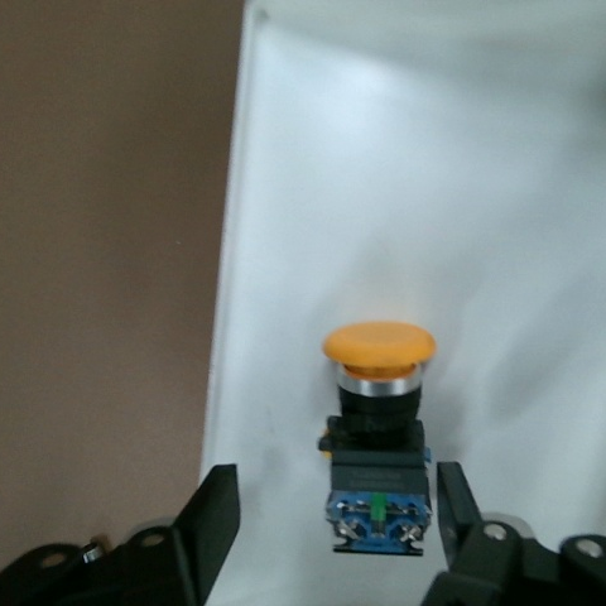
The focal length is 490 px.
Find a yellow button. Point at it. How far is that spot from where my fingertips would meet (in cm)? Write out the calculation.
Where the fingertips would meet: pixel (336, 482), depth ~ 16.4 cm
Yellow button: pixel (375, 354), depth ~ 26.0 cm
Forward = object depth - fingertip depth = 26.0 - 16.4 = 9.6 cm
Right of the fingertips ~ 1.4 cm
Down from the fingertips ~ -3.4 cm
Straight-line distance = sqrt(forward**2 + right**2 + down**2) = sqrt(9.6**2 + 1.4**2 + (-3.4)**2) = 10.3 cm
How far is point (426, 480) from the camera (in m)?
0.242
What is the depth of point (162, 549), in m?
0.108
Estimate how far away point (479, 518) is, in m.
0.121
